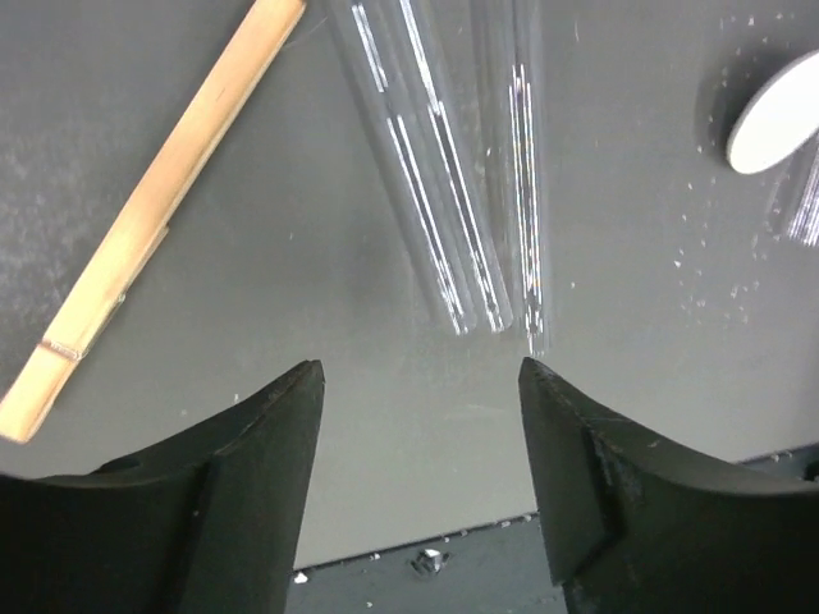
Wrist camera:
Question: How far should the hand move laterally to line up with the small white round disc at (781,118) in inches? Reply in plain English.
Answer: It's 5.9 inches to the right.

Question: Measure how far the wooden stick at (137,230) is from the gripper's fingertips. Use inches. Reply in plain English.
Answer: The fingertips are 4.0 inches from the wooden stick at (137,230).

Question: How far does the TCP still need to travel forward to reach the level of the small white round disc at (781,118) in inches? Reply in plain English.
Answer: 4.4 inches.

